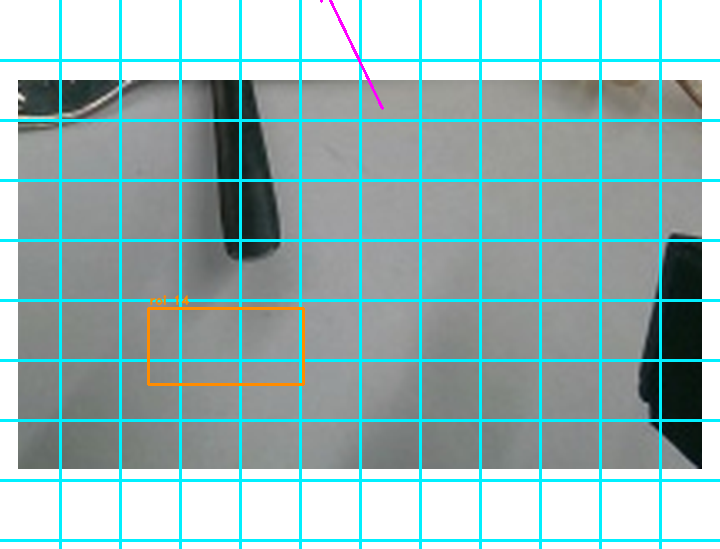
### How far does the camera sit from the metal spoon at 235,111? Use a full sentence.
From where the picture was taken, the metal spoon at 235,111 is about 0.140m away.

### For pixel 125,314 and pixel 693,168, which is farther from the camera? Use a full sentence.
Looking at pixel 125,314 and pixel 693,168, the one further back is pixel 693,168.

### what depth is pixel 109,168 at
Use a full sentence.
Measured from the camera, pixel 109,168 is 0.141m away.

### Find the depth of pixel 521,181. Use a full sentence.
Pixel 521,181 is at a depth of 0.168m.

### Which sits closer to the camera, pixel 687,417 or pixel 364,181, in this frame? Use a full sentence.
In this photo, of pixel 687,417 and pixel 364,181, the one closer to the camera is pixel 687,417.

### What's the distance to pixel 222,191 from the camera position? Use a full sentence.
Looking through the camera, pixel 222,191 is about 0.131m away.

